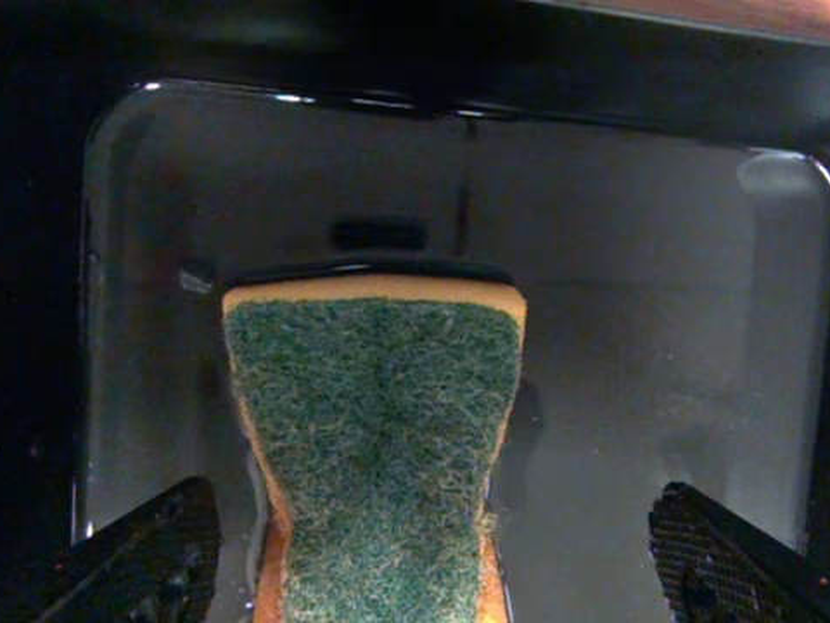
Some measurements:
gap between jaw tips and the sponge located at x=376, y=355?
2.8 centimetres
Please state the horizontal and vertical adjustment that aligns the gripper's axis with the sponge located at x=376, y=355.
0.9 centimetres left, then 2.5 centimetres up
